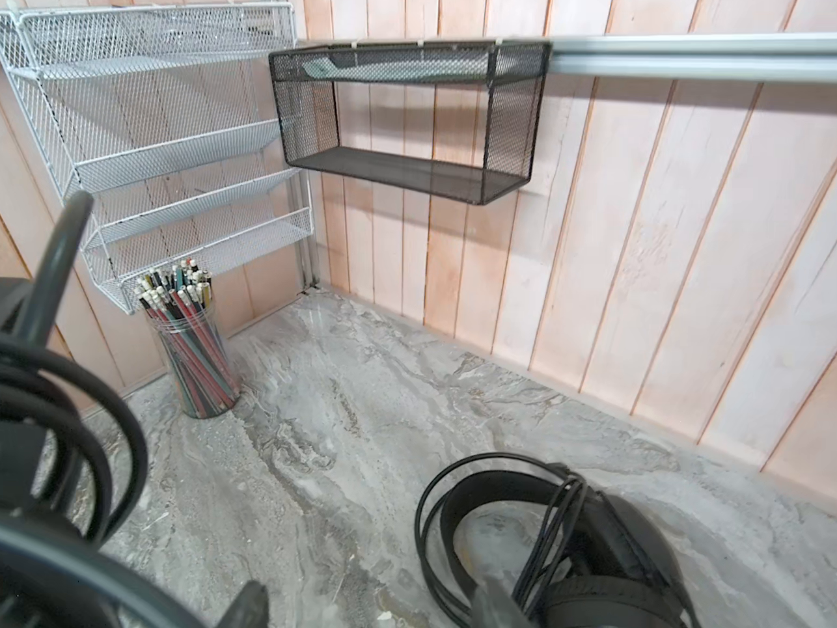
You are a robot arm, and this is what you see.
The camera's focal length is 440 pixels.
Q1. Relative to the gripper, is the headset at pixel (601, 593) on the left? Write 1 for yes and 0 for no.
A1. 0

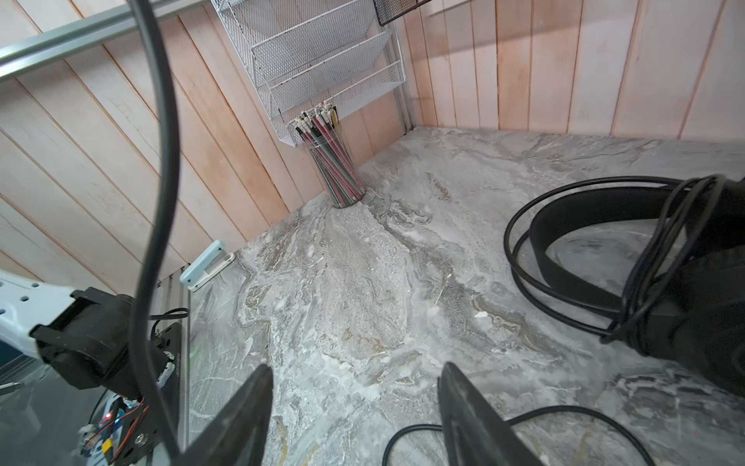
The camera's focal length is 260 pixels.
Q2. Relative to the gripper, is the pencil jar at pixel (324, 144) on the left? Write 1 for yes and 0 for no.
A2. 1

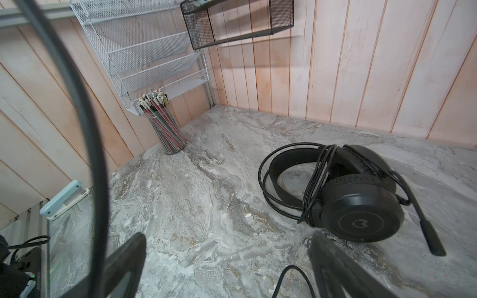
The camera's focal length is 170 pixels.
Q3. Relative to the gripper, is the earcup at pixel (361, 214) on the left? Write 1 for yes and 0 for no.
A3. 0

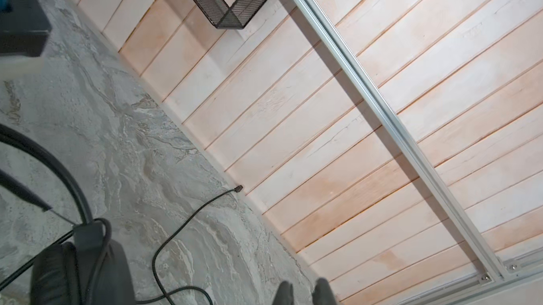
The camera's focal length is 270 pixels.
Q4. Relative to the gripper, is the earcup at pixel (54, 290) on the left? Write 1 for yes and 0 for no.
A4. 1

